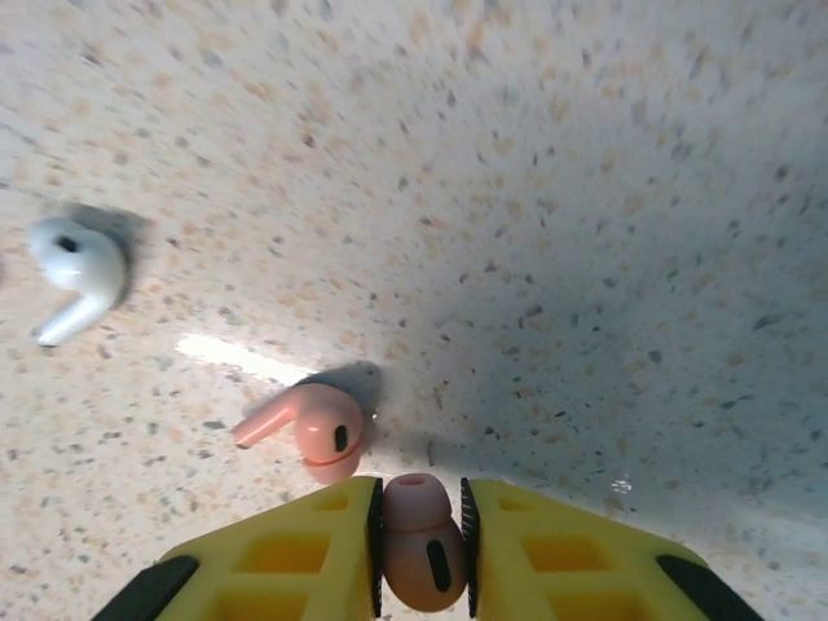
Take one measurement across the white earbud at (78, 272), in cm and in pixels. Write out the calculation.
Real size ≈ 2.6 cm
Edges: (74, 221), (84, 329)
Size in pixels = √((84 - 74)² + (329 - 221)²) = 108 px
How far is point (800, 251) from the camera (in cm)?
9.3
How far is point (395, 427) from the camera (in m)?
0.116
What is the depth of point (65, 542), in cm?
14.3
